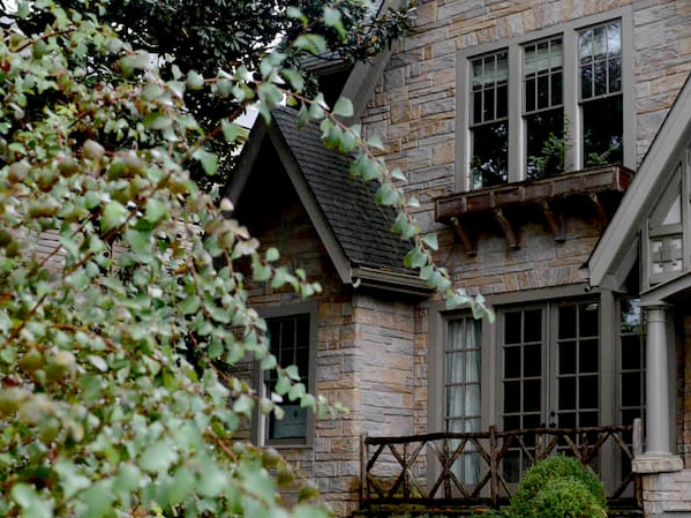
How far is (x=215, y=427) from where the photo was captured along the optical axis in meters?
2.20

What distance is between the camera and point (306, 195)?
1404 cm

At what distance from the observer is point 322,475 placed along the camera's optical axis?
45.8 feet

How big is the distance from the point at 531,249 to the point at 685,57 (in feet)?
8.76

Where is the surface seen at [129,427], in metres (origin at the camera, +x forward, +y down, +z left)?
(1.93, 0.26, 0.34)

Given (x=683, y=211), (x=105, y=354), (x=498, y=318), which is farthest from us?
(x=498, y=318)

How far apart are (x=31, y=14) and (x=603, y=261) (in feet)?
29.6

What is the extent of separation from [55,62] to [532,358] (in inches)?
441

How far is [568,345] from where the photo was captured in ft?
43.4

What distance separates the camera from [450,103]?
1460cm

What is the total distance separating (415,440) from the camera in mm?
13521

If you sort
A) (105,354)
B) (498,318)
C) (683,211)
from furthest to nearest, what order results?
1. (498,318)
2. (683,211)
3. (105,354)

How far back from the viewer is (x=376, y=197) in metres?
2.73

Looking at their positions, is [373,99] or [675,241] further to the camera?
[373,99]

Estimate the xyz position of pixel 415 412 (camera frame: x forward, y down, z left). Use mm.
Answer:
(14231, 1809, -837)

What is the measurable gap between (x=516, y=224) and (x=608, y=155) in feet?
4.21

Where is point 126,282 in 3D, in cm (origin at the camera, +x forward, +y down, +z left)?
(319, 6, 56)

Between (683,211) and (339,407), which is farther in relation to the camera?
(683,211)

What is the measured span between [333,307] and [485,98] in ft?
10.0

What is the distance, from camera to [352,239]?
1381 cm

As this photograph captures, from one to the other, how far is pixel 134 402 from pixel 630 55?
39.0 ft

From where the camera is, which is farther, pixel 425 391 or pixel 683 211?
pixel 425 391

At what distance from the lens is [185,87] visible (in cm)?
263
